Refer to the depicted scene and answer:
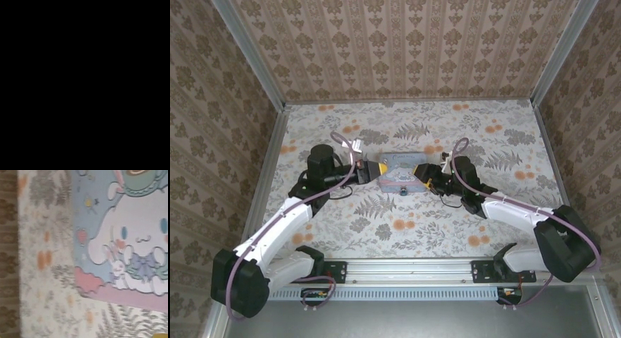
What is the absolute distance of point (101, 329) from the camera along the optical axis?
343 mm

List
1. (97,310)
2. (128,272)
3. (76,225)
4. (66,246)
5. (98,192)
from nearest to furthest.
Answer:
(128,272)
(98,192)
(76,225)
(97,310)
(66,246)

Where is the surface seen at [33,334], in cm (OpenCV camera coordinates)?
(-10.3, 16.5, 57.0)

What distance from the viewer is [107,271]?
0.641ft

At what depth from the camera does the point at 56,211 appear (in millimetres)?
457

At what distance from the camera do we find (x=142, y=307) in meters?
0.16

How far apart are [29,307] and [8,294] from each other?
0.16 metres

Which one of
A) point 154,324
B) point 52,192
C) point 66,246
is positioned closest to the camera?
point 154,324

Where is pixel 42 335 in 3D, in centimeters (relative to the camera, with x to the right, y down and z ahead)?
(-7.9, 15.4, 52.7)

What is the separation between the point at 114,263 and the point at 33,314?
41.8cm

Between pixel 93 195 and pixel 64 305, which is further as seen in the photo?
pixel 64 305

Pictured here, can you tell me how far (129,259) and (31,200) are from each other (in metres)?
0.43

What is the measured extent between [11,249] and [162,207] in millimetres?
634

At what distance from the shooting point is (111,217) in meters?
0.19

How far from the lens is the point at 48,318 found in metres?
0.50

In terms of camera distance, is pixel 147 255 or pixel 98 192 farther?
pixel 98 192

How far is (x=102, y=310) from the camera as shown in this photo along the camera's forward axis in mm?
341

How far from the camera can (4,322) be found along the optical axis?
28.42 inches

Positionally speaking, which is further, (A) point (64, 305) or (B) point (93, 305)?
(A) point (64, 305)

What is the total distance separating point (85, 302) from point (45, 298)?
0.501 ft

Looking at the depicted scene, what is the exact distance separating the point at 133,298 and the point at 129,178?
0.07m

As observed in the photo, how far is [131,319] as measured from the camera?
29.1 centimetres

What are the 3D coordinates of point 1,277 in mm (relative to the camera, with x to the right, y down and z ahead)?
(-218, 61, 721)
